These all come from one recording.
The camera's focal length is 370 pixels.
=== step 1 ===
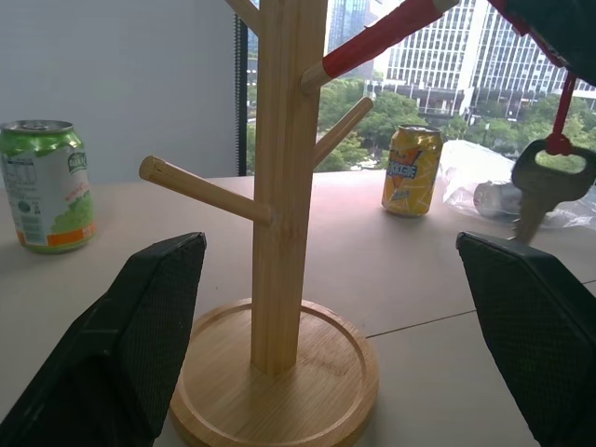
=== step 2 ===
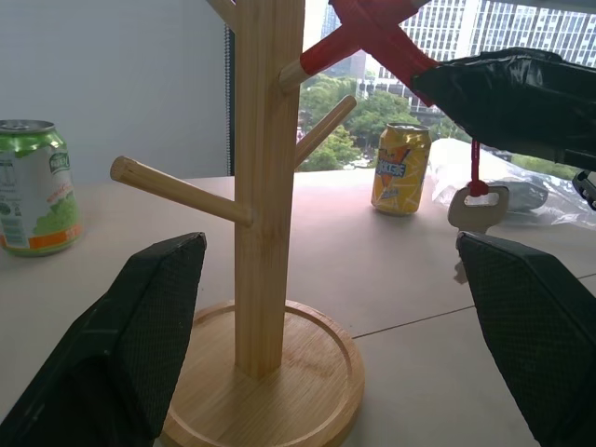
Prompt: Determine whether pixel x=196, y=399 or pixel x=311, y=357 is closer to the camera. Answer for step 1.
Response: Pixel x=196, y=399.

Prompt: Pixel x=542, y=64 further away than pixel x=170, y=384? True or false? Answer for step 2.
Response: True.

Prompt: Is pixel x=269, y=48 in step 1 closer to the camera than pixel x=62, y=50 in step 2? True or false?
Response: True.

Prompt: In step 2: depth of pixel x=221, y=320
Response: Approx. 10.1 in.

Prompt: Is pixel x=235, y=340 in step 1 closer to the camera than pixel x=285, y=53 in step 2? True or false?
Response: False.

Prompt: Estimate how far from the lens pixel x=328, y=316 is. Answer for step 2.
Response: Approx. 11.3 in.

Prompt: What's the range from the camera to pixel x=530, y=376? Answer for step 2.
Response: Approx. 2.8 in.

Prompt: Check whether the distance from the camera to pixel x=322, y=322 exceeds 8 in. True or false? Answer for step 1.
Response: True.

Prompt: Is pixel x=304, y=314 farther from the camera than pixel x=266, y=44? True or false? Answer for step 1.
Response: True.

